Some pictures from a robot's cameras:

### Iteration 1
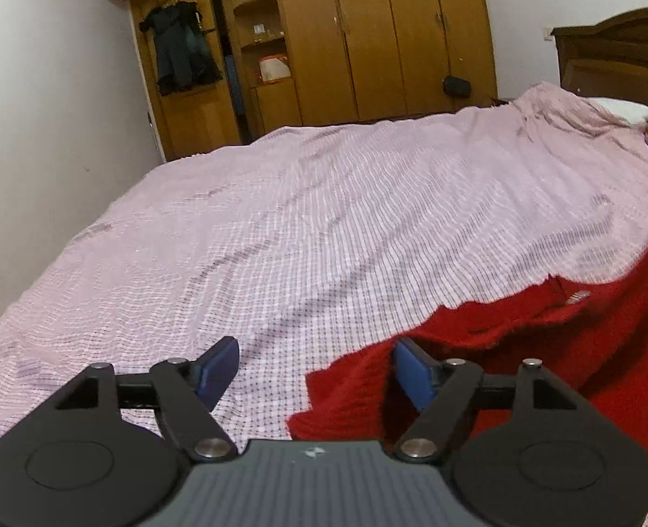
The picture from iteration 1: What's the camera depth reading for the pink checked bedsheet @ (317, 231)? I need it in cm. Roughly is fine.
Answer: 53
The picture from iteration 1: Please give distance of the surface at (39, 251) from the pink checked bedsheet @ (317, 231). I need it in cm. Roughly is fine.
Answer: 180

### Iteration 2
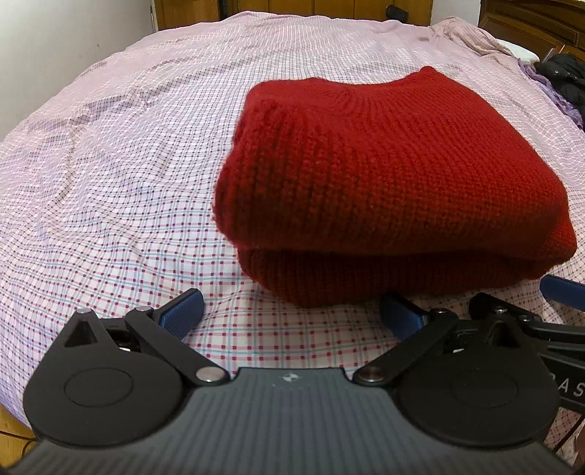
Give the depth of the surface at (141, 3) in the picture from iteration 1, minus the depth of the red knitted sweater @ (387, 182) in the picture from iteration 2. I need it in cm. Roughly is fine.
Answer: 218
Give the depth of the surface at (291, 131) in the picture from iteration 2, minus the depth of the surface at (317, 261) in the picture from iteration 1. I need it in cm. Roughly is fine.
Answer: -37
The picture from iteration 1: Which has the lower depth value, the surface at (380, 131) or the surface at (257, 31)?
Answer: surface at (380, 131)
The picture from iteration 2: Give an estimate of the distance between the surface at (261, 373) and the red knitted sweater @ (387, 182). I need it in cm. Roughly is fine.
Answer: 7
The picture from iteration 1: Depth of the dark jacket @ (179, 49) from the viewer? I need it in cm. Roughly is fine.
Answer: 226
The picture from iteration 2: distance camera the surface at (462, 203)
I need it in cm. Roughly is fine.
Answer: 9
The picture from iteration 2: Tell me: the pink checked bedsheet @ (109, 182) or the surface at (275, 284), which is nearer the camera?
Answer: surface at (275, 284)
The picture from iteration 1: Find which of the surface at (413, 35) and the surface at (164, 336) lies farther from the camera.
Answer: surface at (413, 35)
